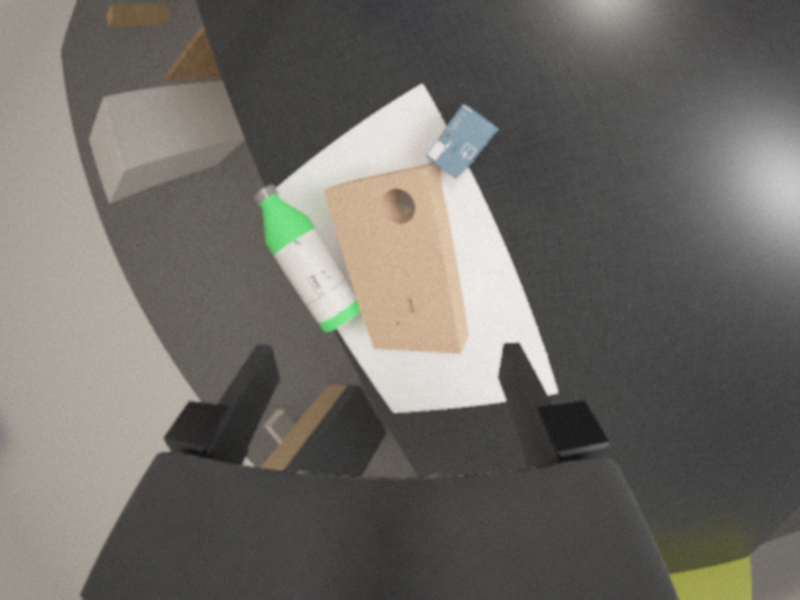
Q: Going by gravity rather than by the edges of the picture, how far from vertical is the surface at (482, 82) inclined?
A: 90°
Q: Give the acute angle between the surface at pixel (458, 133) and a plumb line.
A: 90°
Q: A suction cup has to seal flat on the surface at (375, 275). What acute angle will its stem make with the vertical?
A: 0°
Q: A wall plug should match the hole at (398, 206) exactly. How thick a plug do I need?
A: 1.4 inches
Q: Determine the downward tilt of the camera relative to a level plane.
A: 51°
